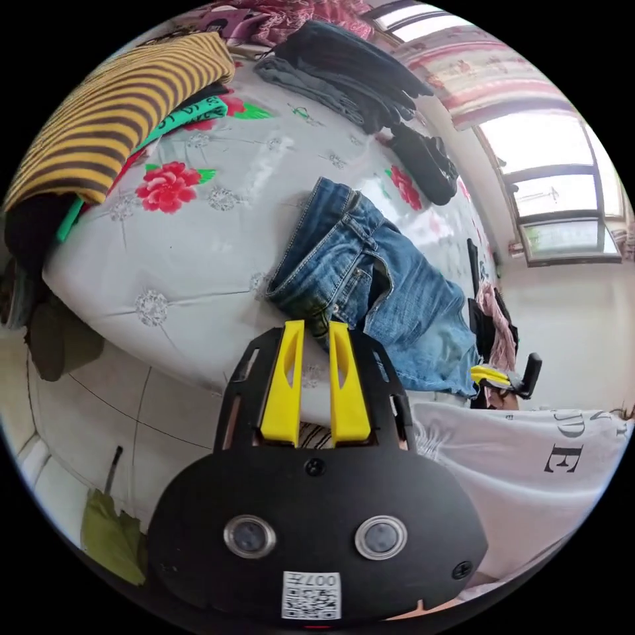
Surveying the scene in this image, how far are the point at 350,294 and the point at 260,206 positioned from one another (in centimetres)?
17.2

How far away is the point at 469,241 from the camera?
0.790 metres

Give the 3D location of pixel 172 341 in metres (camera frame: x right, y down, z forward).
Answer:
(-0.157, 0.020, 0.162)

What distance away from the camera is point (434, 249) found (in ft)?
1.666

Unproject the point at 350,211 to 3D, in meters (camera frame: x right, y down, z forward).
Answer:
(0.042, -0.147, 0.221)

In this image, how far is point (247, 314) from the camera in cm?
20.7

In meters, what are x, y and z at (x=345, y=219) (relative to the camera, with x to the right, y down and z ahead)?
(0.034, -0.133, 0.220)

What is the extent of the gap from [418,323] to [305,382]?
0.765 ft

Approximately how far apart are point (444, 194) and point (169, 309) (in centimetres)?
76.8

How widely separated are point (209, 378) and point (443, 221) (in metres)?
0.898

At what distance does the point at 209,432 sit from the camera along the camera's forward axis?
2.975 feet

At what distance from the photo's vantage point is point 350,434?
6.2 cm

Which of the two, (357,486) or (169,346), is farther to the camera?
(169,346)

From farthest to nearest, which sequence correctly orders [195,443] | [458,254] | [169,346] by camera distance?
[195,443] > [458,254] > [169,346]

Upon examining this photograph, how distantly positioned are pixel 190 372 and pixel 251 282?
0.127 metres

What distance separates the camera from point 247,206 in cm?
20.9

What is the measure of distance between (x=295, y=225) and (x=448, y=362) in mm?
530

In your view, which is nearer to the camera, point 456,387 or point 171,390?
point 456,387

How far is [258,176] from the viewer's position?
0.214 m

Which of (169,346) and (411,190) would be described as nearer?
(169,346)

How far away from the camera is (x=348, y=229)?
0.734 feet

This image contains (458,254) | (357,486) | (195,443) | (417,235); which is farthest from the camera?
(195,443)

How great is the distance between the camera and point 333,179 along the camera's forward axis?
290 millimetres
